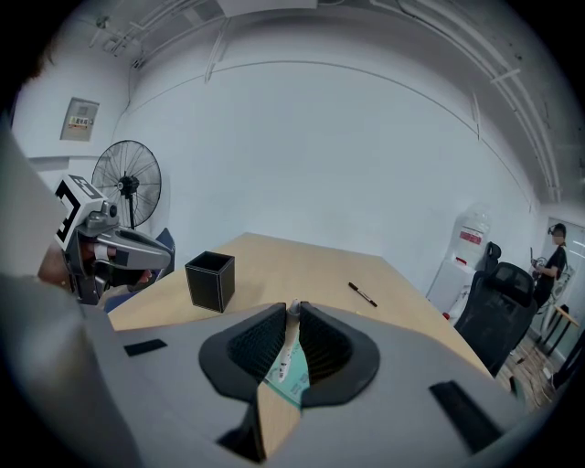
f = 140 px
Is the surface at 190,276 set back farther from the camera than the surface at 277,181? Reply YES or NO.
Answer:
NO.
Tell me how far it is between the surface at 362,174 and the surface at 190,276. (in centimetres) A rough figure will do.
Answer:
96 cm.
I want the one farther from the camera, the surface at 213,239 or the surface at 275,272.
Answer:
The surface at 213,239.
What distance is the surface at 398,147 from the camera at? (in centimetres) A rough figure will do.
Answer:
69 cm.
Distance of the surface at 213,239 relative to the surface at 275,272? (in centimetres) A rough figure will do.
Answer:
76 cm.
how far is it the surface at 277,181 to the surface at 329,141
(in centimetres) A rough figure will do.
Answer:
42 cm.
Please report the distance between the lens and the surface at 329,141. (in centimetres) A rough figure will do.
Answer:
75 cm.
